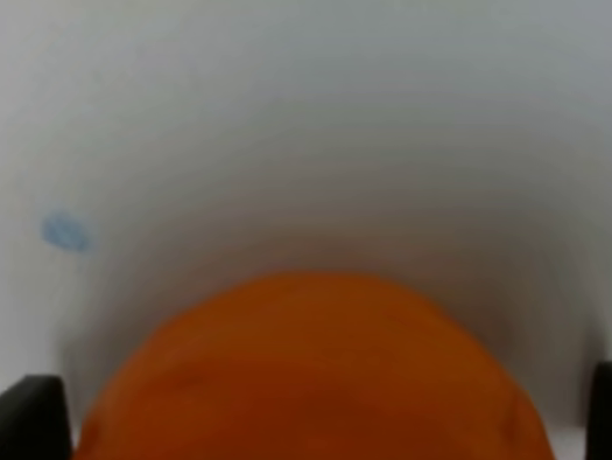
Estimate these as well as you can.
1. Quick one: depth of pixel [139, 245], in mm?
126
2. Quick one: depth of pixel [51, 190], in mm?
122
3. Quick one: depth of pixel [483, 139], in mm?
121
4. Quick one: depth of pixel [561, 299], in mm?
130
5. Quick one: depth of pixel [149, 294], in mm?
129
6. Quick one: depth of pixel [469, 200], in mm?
124
